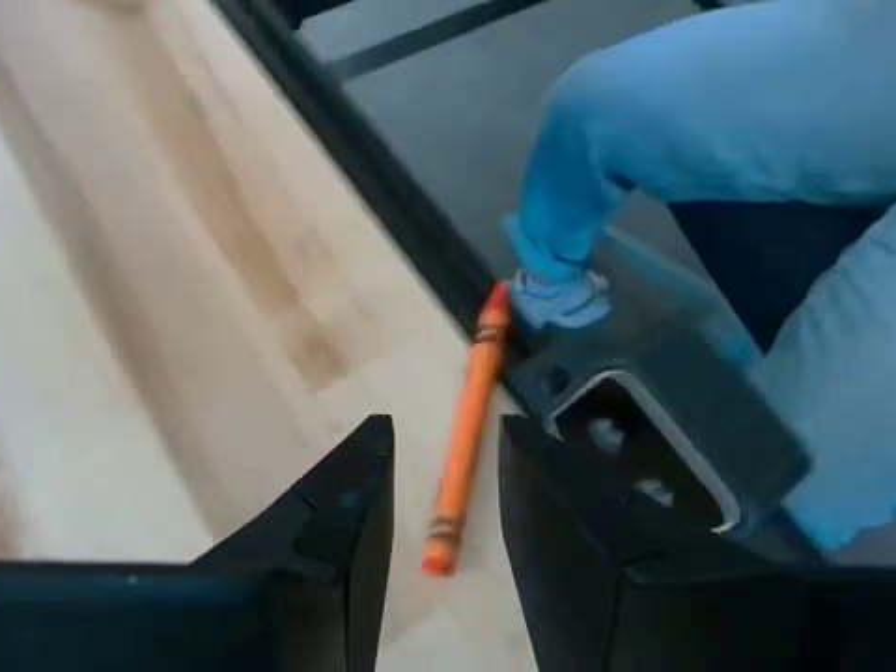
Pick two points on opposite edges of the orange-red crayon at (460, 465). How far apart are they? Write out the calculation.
Physical span: about 9.3 cm
Edge pixels: (435, 574), (503, 281)
Apparent span = sqrt((503 - 435)^2 + (574 - 281)^2) = 301 px
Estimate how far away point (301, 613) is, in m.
0.04
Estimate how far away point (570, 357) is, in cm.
19.1
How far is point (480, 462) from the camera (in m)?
0.18
